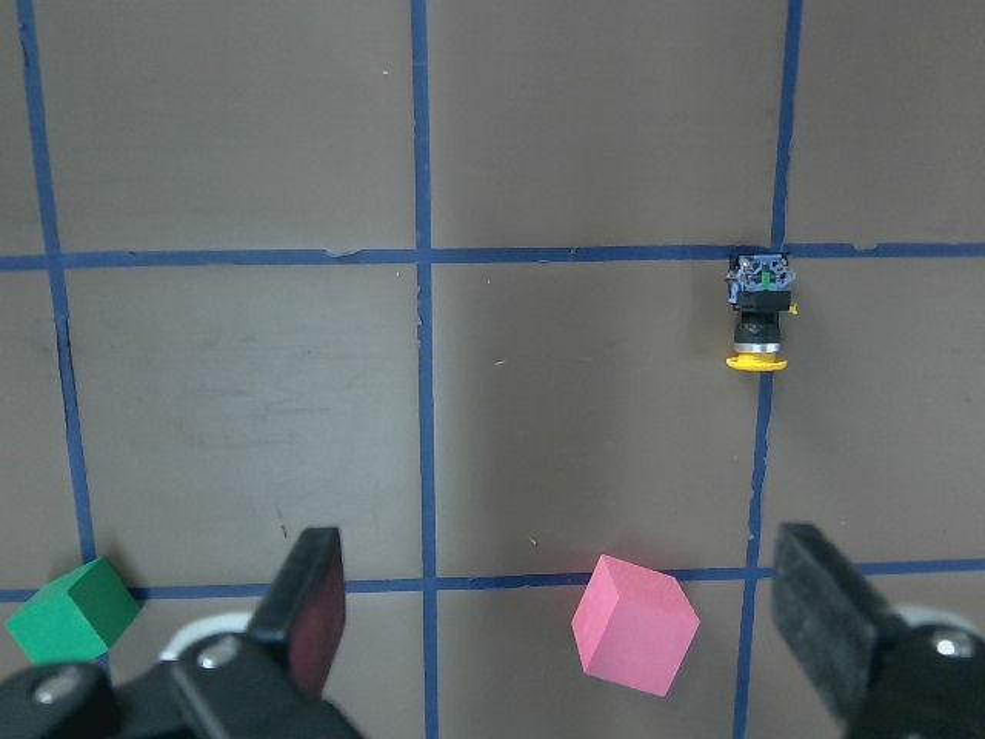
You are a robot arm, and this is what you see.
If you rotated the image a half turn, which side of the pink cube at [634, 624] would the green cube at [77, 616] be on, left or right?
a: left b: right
b
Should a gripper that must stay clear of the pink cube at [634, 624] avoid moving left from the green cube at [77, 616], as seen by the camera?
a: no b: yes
a
